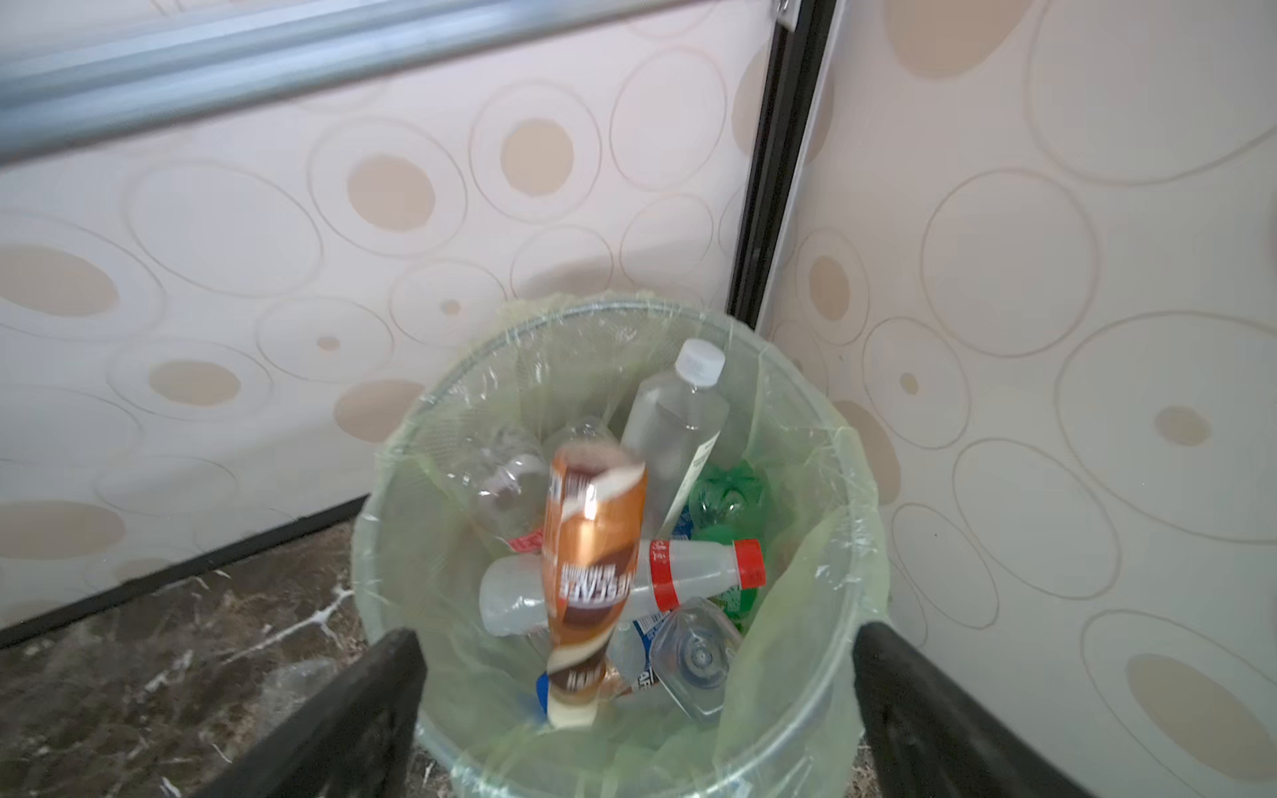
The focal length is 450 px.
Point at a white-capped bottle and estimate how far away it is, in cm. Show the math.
Position in the image: (674, 427)
Edges: (628, 415), (709, 454)
Size in pixels = √((709 - 628)² + (454 - 415)²) = 90 px
Actual size ≈ 6.5 cm
Distance from the camera = focal length × actual size / size in pixels = 450 × 6.5 / 90 = 32.5 cm
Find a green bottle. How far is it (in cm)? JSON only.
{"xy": [729, 502], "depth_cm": 33.0}
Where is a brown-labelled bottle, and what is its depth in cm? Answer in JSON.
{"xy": [592, 554], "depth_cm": 24.3}
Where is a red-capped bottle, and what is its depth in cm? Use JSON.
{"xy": [690, 573], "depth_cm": 30.4}
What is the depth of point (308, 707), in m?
0.072
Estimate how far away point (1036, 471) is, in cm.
28.2
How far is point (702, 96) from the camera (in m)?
0.362
